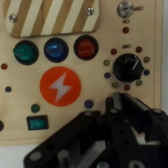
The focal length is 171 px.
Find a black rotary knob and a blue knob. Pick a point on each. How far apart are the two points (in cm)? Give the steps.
Black rotary knob: pixel (127, 68), depth ≈ 14.6 cm
Blue knob: pixel (55, 50), depth ≈ 15.4 cm
Gap across the image ≈ 6.5 cm
Depth gap = 15.4 - 14.6 = 0.8 cm
Straight-line distance = √(gap across the image² + depth gap²) = √(6.5² + 0.8²) = 6.5 cm
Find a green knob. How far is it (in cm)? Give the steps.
Location: (25, 52)
Opposite edges: (17, 43), (35, 61)
Apparent size = √((35 - 17)² + (61 - 43)²) = 25 px
Real size ≈ 2.3 cm
Depth = focal length × real size / apparent size = 171 × 2.3 / 25 = 15.7 cm
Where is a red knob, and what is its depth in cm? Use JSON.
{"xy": [86, 48], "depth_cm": 15.4}
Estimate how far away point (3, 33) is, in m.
0.16
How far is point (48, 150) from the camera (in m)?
0.09
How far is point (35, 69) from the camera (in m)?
0.16
